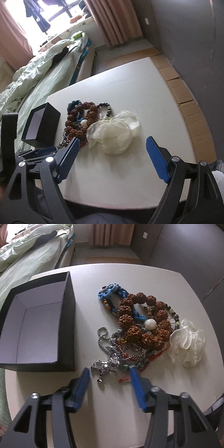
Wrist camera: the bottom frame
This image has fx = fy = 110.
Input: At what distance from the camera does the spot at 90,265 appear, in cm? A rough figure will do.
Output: 21 cm
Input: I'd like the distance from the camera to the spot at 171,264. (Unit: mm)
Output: 615 mm
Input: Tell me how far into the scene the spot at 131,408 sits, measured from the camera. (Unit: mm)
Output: 107 mm
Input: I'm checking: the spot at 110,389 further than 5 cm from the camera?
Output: Yes
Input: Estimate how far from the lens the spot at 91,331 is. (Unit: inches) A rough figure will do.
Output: 6 in
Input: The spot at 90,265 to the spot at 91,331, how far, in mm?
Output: 178 mm
